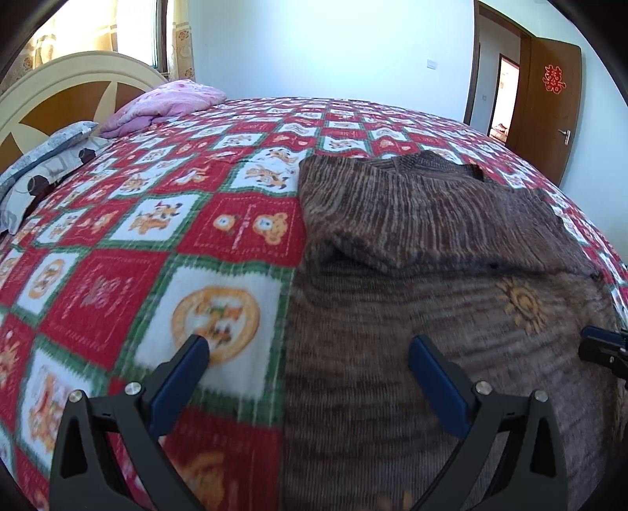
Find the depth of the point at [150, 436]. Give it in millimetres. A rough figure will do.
41
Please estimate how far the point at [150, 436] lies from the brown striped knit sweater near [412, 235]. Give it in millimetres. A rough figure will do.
186
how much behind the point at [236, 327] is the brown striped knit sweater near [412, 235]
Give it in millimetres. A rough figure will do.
49
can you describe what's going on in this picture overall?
it's a bedroom seen from close to a big bed with a red, white and green patchwork-style cover printed with cartoon bears. a brown knit garment is laid out and partly folded on the bed, with black and blue gripper jaws in the foreground. pillows and a pink folded cloth sit near the curved headboard, and a brown door stands open at the back.
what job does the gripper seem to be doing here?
folding a brown knit garment
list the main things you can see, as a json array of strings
["bed", "red cartoon bear bed cover", "brown knit garment", "pink folded cloth", "pillows", "curved headboard", "curtains", "window", "open brown door", "red door decoration", "light switch", "black and blue gripper jaws"]
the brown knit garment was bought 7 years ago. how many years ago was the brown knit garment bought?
7 years ago
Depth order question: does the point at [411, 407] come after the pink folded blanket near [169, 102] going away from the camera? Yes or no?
No
